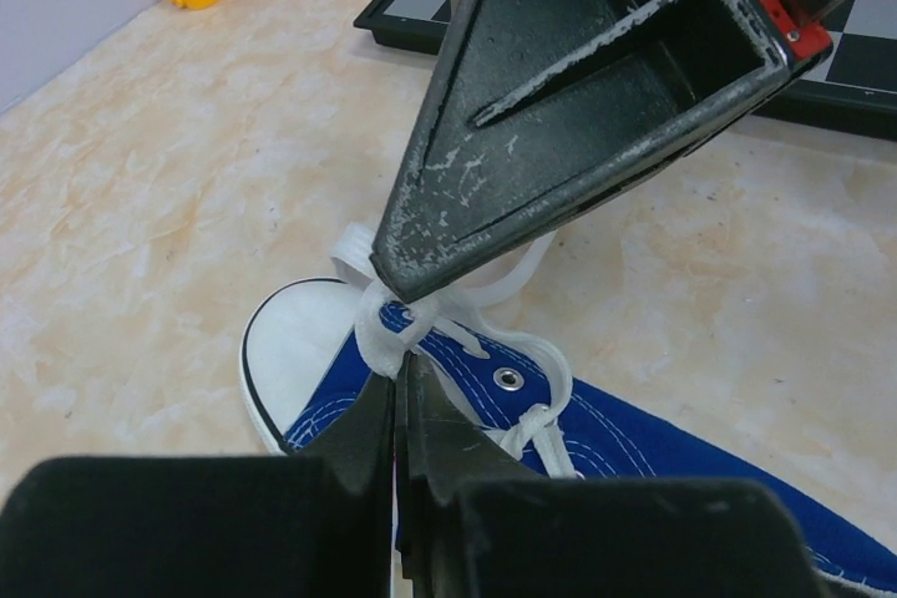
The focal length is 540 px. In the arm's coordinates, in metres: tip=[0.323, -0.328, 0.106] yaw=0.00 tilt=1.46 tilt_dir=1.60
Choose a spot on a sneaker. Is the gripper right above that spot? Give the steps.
Sneaker: pixel (581, 435)
Going straight down, the gripper lands at: (455, 462)
Gap right in the picture ~ 0.046 m
Gap up in the picture ~ -0.014 m, after correcting for the viewing angle (in raw pixels, the point is above the landing spot)
Picture right, in the arm's axes = (cos(yaw), sin(yaw)) = (cos(0.00), sin(0.00)) = (1.000, 0.000)
Picture up, in the arm's axes = (-sin(yaw), cos(yaw)) = (0.000, 1.000)
Move = gap right * picture right + gap up * picture up = 0.046 * (1.000, 0.000) + (-0.014) * (0.000, 1.000) = (0.046, -0.014) m
Target = tip + move = (0.323, -0.328) + (0.046, -0.014) = (0.369, -0.342) m
Length of the move = sqrt(0.046**2 + (-0.014)**2) = 0.048 m
Lined up (within 0.02 m)? 0.048 >= 0.02, so no
